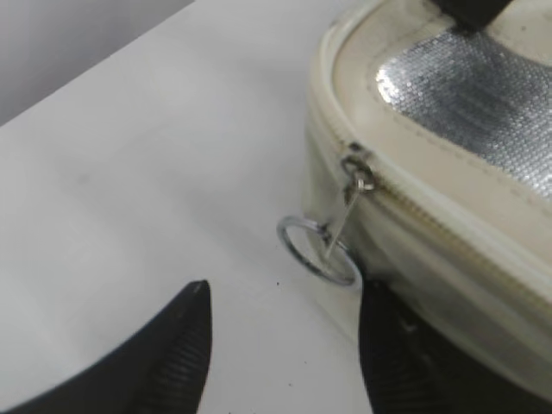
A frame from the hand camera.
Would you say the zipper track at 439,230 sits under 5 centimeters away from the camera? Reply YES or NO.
NO
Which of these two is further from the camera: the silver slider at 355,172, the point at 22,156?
point at 22,156
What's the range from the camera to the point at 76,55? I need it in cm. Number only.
37.7
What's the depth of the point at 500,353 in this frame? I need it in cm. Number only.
8.8
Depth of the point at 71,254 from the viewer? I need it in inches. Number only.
9.9
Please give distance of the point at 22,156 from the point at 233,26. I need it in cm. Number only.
18.9
